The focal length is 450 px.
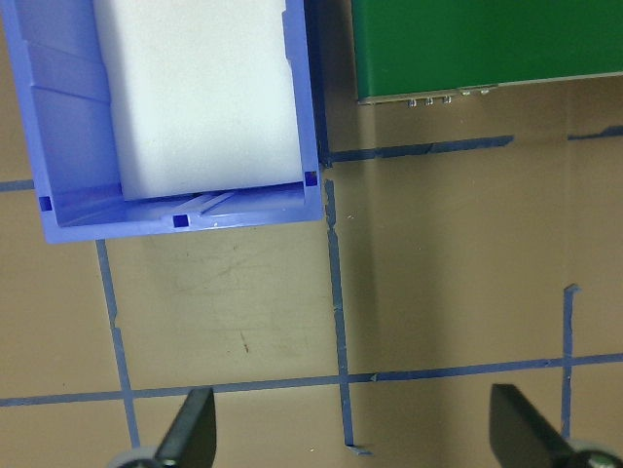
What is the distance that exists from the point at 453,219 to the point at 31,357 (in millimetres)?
479

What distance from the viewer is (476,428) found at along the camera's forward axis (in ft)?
1.625

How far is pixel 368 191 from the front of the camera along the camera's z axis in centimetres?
45.0

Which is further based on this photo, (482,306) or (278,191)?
(482,306)

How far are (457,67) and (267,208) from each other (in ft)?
0.619

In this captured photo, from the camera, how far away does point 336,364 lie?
1.596 ft

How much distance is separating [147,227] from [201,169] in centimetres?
11.2

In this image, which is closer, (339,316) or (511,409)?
(511,409)

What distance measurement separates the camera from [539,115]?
43.0cm

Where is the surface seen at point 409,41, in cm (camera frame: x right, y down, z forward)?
(7.4, -15.3, 35.6)

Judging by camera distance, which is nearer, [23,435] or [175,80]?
[175,80]

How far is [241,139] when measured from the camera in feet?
1.344

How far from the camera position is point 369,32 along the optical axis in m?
0.357

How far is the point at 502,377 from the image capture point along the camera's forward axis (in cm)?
48.3

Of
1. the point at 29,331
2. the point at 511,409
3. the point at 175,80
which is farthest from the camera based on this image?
the point at 29,331

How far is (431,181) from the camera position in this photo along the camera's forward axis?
446mm

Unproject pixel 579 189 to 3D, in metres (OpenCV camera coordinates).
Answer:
(0.260, -0.044, 0.442)

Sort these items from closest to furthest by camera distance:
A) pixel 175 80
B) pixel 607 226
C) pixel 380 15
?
pixel 380 15, pixel 175 80, pixel 607 226

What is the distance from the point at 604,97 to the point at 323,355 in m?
0.375

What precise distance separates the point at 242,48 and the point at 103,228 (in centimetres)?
19.7

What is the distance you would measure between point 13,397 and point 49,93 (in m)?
0.373

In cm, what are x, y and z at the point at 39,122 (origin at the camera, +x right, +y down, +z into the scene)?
(-19.1, -7.7, 31.1)

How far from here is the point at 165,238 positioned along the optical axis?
466 millimetres
